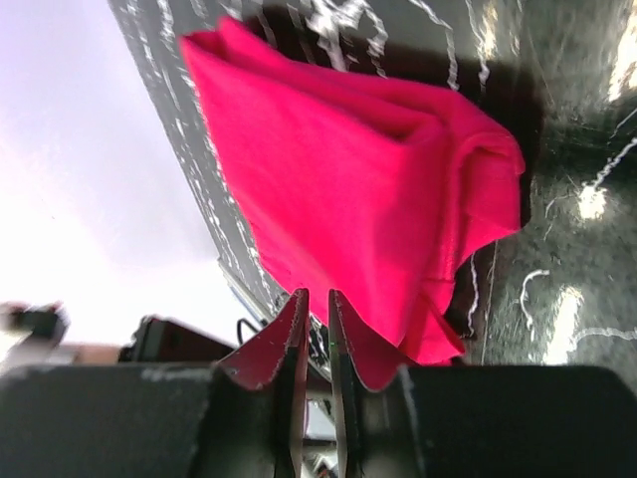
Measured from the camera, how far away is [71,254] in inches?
26.34

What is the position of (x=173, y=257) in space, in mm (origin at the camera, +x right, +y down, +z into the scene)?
(-299, 28, 780)

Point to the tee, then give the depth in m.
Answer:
(358,199), 0.160 m

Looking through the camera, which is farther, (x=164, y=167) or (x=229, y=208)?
(x=164, y=167)

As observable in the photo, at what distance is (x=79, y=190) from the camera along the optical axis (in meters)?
0.632

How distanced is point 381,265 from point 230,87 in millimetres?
129

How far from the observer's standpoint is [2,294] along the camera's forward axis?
636 mm

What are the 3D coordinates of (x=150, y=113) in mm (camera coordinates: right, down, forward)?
(-282, -214, 635)

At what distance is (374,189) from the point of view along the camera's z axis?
14.8 centimetres

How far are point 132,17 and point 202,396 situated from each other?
0.536m

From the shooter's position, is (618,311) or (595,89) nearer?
(595,89)

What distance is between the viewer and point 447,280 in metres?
0.171

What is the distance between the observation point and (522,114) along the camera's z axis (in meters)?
0.122

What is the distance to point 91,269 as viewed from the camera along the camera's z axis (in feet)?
2.297

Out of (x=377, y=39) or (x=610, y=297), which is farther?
(x=377, y=39)

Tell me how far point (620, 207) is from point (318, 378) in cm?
18.3

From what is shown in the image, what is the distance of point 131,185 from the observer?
26.48 inches

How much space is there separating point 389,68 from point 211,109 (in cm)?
13.3
